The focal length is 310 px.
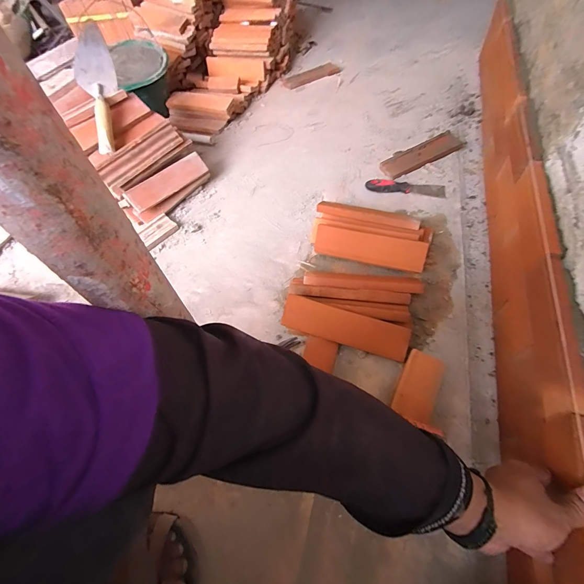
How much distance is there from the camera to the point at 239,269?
29.25 inches

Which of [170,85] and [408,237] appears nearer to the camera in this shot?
[408,237]

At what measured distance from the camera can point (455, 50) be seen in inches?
50.26

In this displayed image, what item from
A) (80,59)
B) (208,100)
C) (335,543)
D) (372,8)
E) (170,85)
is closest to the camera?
(335,543)

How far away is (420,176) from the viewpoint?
847 millimetres

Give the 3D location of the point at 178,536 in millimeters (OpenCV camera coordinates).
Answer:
(-163, 351, 451)

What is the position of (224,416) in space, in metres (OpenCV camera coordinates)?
(-0.038, 0.070, 0.177)

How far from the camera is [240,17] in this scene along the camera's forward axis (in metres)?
1.237

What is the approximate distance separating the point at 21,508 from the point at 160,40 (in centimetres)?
146.7

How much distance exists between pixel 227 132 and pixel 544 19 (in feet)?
2.876

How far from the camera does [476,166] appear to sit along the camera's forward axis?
0.875 m

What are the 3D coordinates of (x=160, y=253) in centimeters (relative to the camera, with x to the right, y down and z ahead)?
(-33.2, -9.7, 79.4)

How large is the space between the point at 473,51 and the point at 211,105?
1.038 metres

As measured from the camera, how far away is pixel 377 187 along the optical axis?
32.50 inches

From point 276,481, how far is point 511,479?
0.778ft

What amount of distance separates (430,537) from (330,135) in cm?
103.3

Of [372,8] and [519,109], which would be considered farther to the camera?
[372,8]

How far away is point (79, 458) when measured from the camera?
5.08 inches

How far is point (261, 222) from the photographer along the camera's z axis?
81.9 cm

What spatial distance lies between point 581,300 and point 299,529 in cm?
50.3

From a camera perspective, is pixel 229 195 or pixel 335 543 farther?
pixel 229 195

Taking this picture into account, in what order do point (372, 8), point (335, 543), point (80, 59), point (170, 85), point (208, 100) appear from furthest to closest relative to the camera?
1. point (372, 8)
2. point (170, 85)
3. point (208, 100)
4. point (80, 59)
5. point (335, 543)

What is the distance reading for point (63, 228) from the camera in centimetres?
12.5
